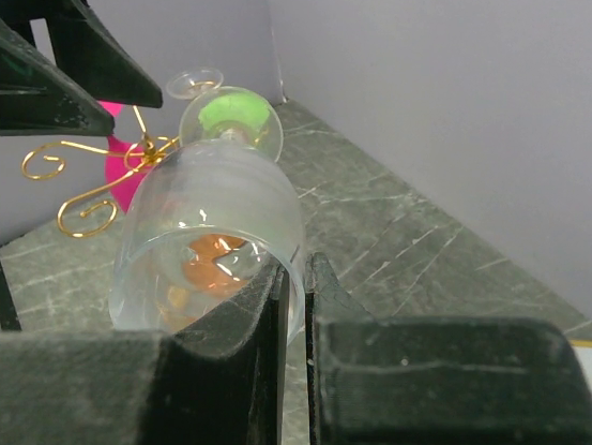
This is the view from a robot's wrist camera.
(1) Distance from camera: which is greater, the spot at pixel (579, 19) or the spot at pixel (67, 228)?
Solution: the spot at pixel (67, 228)
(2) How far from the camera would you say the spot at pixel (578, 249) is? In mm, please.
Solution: approximately 569 mm
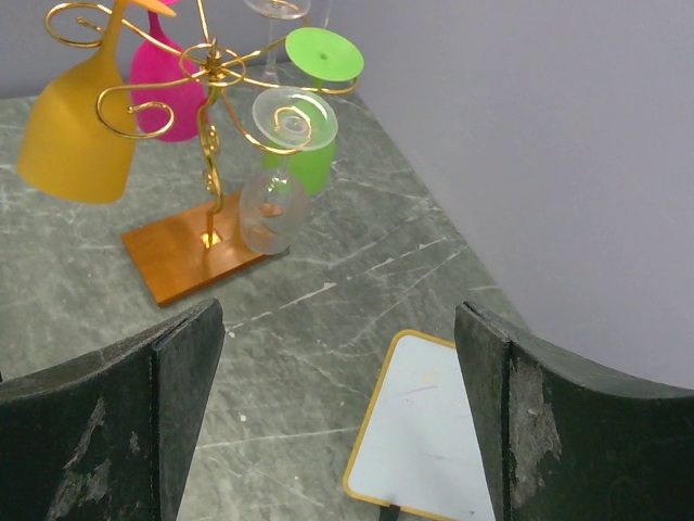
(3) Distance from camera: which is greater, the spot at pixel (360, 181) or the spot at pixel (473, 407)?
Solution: the spot at pixel (360, 181)
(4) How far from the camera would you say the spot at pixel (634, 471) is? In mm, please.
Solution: approximately 61 mm
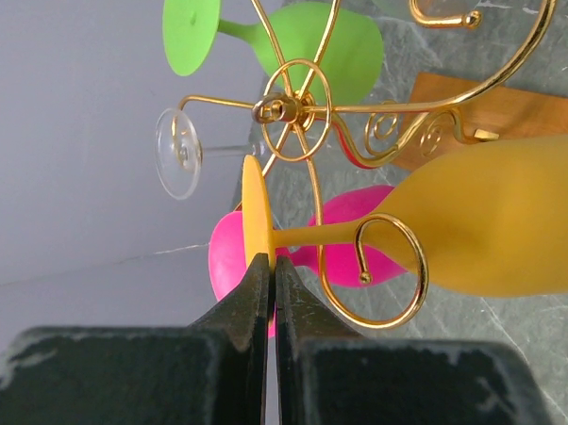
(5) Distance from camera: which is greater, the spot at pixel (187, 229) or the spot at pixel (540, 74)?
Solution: the spot at pixel (187, 229)
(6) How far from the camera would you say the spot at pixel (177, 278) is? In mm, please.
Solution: approximately 689 mm
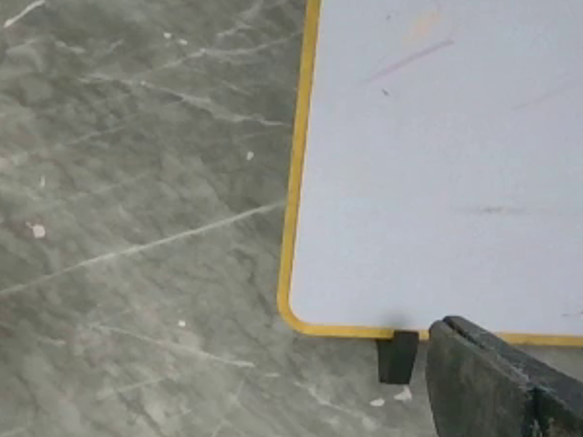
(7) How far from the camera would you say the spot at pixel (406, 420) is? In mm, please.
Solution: approximately 429 mm
